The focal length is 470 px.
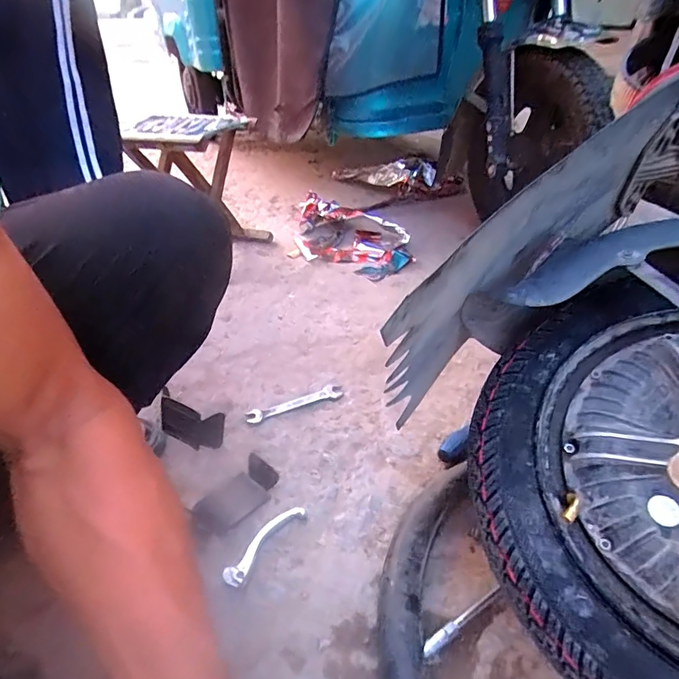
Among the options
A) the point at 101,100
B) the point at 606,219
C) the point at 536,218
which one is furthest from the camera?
the point at 101,100

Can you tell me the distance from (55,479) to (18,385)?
6.5 centimetres

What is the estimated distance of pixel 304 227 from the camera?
53.14 inches

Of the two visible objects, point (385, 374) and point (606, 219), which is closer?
point (606, 219)

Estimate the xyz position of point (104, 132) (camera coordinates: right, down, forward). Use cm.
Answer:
(-42.4, -37.3, 84.2)

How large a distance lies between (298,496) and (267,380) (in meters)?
0.238

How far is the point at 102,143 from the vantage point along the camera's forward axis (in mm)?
846

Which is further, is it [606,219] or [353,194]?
[353,194]

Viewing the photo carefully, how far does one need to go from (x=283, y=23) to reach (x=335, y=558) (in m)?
1.172

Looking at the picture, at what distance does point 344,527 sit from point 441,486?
0.124 m

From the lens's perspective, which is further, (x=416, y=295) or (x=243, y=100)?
(x=243, y=100)

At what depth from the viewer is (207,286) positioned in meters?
0.413

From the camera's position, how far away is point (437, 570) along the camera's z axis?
1.653 feet

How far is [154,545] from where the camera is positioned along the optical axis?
0.278 m

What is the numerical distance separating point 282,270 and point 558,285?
0.823 meters

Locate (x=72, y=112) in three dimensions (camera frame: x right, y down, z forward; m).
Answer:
(-0.462, -0.393, 0.807)

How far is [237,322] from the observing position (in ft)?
3.109

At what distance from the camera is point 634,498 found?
0.317 meters

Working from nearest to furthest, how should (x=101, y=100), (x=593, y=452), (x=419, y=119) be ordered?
1. (x=593, y=452)
2. (x=101, y=100)
3. (x=419, y=119)

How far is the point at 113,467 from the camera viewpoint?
0.956 feet

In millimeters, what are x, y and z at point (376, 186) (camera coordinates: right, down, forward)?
(129, -530, 1623)

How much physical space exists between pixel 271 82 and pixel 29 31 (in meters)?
0.616

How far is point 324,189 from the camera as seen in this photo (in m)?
1.784
